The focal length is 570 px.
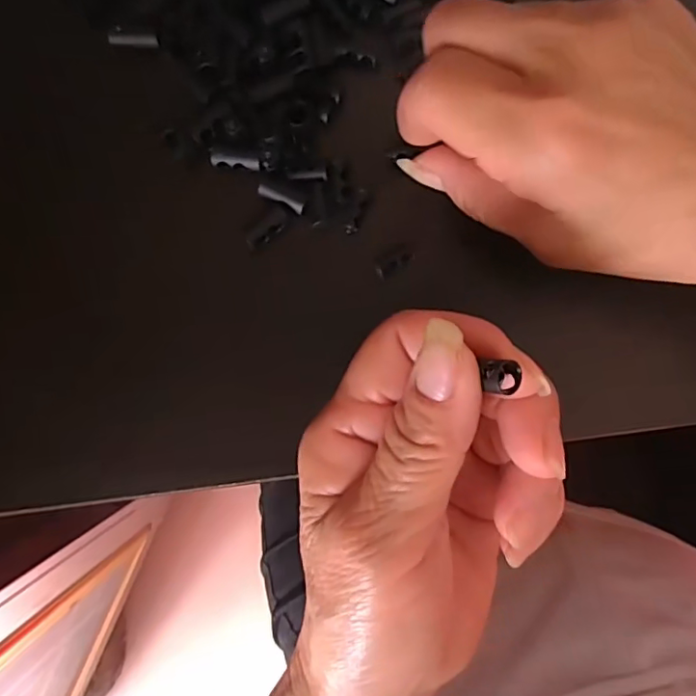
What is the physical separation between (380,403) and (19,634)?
54.5 cm

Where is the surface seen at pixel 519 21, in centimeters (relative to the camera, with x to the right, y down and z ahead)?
(4.7, -8.9, 14.9)

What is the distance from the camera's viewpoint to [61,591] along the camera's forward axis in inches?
23.62

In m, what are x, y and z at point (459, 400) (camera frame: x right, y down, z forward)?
(0.029, 0.013, 0.143)

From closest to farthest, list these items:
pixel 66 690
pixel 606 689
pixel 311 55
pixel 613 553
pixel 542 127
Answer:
pixel 542 127
pixel 311 55
pixel 606 689
pixel 613 553
pixel 66 690

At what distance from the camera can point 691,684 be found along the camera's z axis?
0.255 metres

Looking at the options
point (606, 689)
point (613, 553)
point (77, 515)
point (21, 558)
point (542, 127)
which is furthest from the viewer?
point (77, 515)

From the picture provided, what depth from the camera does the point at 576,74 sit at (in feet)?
0.451

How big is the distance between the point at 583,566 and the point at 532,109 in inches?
9.86

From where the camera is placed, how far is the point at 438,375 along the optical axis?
14.4 centimetres

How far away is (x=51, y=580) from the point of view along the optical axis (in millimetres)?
566

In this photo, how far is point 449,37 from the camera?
162 mm

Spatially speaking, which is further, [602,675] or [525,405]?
[602,675]

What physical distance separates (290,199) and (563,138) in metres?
0.102

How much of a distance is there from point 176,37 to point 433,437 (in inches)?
6.80

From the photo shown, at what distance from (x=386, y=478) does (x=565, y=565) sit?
20.2 centimetres

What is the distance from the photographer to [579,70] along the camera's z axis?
5.42 inches

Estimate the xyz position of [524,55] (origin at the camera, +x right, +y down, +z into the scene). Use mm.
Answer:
(48, -79, 147)

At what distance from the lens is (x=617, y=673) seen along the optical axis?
0.847ft

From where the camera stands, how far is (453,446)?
0.144 meters

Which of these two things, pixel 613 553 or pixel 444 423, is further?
pixel 613 553

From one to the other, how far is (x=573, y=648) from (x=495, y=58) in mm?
264

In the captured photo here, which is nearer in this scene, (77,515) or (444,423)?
(444,423)
